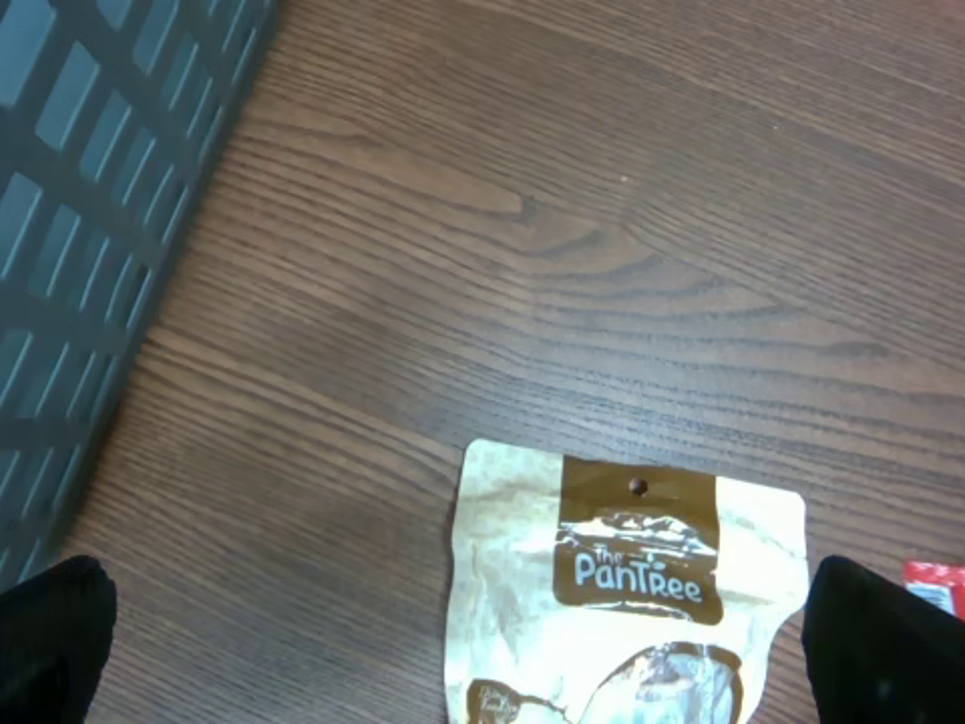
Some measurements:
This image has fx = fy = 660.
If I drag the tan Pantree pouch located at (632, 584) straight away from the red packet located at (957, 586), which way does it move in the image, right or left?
Left
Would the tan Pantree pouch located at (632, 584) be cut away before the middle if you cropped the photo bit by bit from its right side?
Yes
